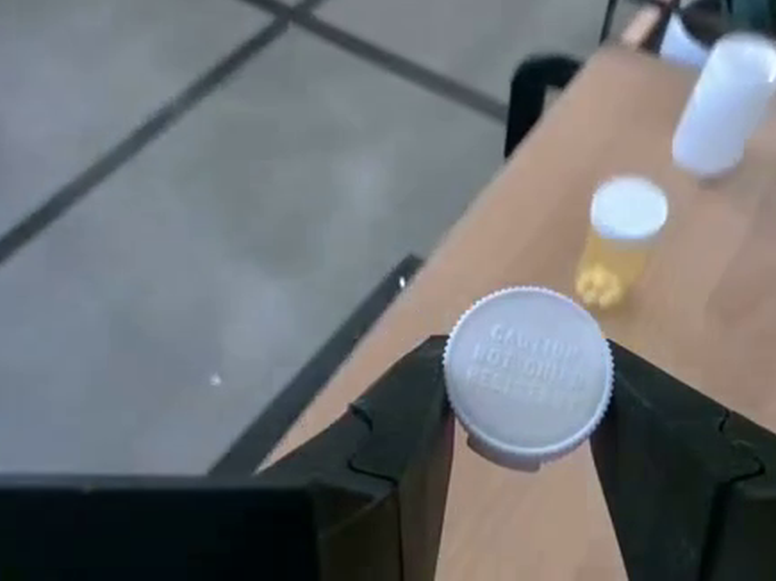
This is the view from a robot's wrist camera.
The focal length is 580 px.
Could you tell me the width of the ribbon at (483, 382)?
This image doesn't seem to have a ribbon in it.

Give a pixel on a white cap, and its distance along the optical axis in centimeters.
(525, 373), 8.8cm

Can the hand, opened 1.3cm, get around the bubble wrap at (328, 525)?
I'd need a view that shows the bubble wrap, and this one doesn't.

